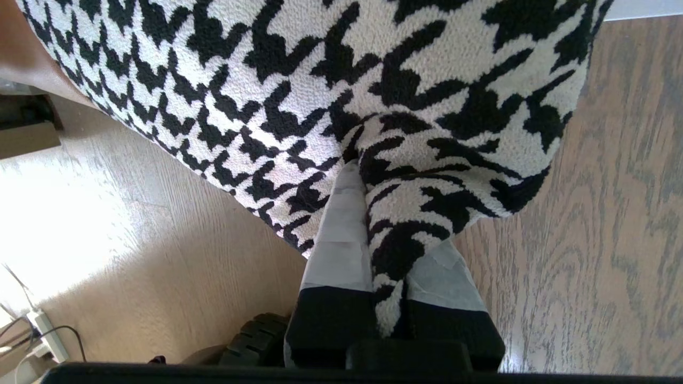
the spot at pixel (101, 154) distance from viewpoint ... 58.1cm
relative depth the spot at pixel (277, 322) wrt the spot at pixel (546, 217) ... 14.6cm
distance from camera to the spot at pixel (590, 327) ... 33.1cm
sensor-to-spot at pixel (515, 342) distance ... 37.4cm
